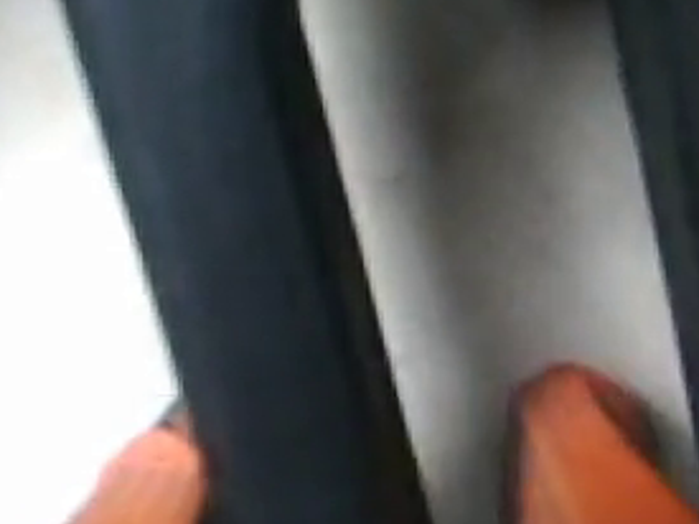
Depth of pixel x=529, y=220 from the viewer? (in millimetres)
115
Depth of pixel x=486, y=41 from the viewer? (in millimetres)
109
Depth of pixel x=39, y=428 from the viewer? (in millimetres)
126
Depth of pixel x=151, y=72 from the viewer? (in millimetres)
77
